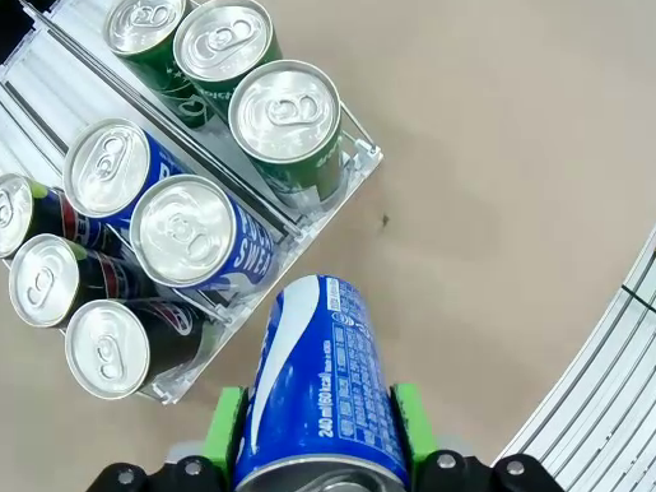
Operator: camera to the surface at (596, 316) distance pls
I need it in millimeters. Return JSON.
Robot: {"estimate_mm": 324}
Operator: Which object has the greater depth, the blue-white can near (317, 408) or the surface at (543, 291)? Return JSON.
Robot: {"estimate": "surface at (543, 291)"}
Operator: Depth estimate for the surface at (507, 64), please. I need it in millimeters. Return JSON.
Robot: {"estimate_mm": 351}
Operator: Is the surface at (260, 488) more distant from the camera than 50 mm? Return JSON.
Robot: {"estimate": true}
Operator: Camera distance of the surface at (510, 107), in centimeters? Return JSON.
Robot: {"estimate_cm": 34.7}
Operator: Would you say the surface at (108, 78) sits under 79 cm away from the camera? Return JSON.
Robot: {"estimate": true}
